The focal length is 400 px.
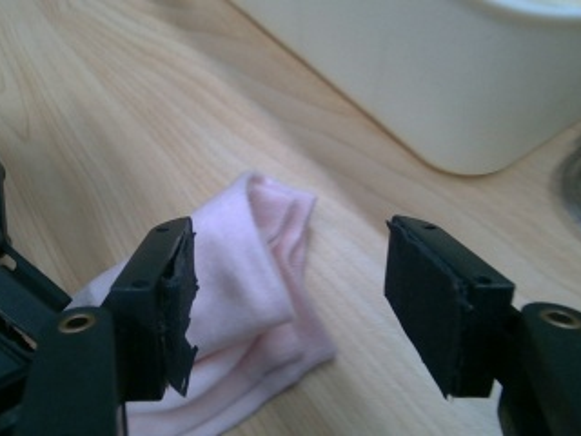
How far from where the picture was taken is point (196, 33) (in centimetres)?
23.9

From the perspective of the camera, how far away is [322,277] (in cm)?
15.1

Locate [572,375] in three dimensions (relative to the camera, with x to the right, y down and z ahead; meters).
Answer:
(0.037, 0.021, 0.055)

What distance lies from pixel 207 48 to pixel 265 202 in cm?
12.8

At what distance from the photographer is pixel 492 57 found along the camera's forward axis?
126mm

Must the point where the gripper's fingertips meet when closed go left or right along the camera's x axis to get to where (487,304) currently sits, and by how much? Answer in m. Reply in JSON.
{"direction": "right", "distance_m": 0.034}

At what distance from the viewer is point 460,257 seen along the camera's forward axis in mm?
79

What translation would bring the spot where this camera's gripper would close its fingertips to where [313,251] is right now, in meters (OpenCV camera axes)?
(0.009, 0.007, 0.044)

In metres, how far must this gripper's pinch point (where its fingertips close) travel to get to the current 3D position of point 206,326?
0.038

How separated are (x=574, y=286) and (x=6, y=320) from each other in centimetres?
18.5

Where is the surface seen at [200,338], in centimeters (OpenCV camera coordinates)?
(-2.8, 3.7, 12.0)

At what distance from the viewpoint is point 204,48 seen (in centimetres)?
23.1

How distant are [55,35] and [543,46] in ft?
0.872

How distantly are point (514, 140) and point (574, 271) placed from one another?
0.053 meters

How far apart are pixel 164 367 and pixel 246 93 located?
16.9 cm

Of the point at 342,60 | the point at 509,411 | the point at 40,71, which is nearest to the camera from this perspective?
the point at 509,411

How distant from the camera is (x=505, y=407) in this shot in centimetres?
6.8

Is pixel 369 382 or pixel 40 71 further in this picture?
pixel 40 71

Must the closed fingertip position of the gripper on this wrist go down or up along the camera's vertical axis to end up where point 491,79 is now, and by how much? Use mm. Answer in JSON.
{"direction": "up", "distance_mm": 51}

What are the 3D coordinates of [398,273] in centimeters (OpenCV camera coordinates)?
(2.5, 1.3, 9.5)

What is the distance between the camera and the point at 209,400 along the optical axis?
12.6cm

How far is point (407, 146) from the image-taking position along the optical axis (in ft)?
0.601

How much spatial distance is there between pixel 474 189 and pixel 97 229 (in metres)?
0.161

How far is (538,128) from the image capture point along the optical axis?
0.511 feet

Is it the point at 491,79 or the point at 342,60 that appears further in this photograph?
the point at 342,60

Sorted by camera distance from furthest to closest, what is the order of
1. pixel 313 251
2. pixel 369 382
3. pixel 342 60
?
pixel 342 60
pixel 313 251
pixel 369 382

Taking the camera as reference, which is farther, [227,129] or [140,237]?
[227,129]
